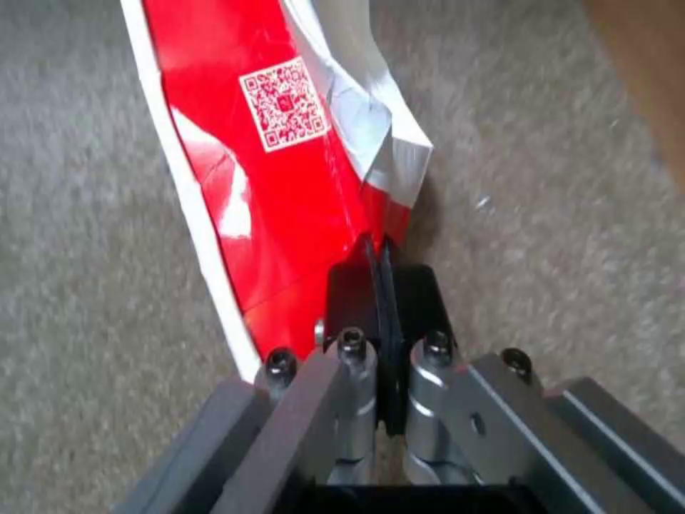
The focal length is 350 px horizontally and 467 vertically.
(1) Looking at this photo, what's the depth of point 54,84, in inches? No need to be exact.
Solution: approximately 8 inches
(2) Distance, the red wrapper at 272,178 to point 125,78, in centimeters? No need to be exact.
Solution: approximately 14 centimeters
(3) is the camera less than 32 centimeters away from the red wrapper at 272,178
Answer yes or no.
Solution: yes
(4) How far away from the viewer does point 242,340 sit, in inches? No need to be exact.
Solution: approximately 5 inches
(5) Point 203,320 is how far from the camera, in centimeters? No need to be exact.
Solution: approximately 16 centimeters
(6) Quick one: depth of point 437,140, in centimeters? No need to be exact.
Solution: approximately 19 centimeters
